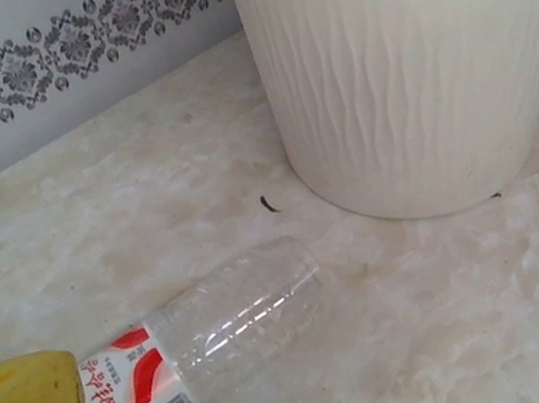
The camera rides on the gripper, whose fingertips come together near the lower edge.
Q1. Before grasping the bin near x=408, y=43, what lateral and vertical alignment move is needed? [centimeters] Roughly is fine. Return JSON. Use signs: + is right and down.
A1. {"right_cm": 4, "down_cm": 0}

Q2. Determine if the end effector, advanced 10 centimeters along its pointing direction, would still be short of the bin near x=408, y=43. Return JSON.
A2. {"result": true}

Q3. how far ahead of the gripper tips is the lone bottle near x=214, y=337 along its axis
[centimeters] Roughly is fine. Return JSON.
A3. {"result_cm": 21}

